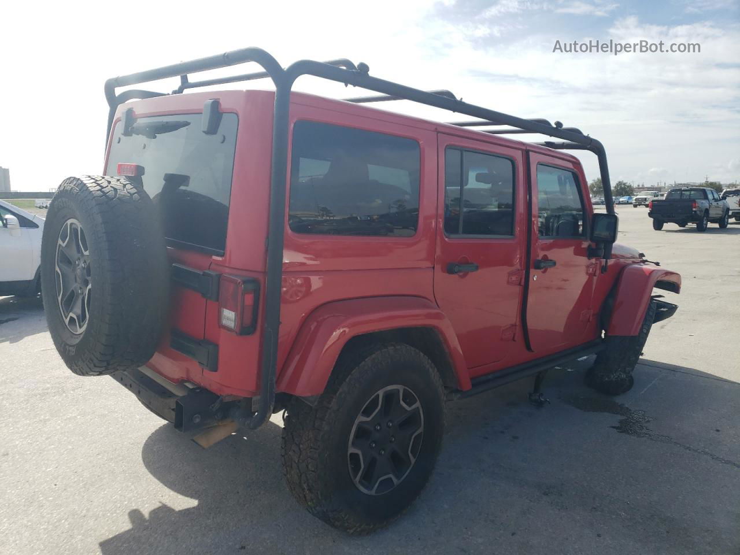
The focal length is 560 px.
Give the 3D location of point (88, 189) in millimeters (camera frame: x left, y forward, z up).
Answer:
(1232, 2453, 383)

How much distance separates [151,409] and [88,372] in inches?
15.8

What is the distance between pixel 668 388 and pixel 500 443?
7.05 feet

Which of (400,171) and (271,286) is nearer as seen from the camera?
(271,286)

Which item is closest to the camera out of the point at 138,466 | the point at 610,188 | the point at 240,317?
the point at 240,317

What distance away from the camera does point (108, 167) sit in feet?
11.2

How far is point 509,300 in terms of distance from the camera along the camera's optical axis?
143 inches

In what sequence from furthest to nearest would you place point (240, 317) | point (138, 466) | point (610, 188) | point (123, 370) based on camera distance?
point (610, 188) > point (138, 466) > point (123, 370) > point (240, 317)

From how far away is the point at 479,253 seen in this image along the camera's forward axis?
336cm

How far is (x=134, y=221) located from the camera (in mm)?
2420

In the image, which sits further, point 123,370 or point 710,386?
point 710,386

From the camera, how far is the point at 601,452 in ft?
12.3

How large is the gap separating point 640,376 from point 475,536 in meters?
3.35

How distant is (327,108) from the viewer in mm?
2572

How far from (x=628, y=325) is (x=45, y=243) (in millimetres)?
4142

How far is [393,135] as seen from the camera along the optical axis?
9.51ft

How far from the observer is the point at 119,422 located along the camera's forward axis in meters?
3.97

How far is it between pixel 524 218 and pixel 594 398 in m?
2.02

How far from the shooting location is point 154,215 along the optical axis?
2514 mm

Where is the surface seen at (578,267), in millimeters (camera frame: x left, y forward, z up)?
(-1580, 4242, 77)

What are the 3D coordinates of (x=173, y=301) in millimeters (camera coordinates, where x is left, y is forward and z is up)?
(936, 2666, -114)

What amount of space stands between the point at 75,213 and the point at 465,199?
2055mm

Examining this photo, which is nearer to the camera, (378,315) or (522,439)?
(378,315)
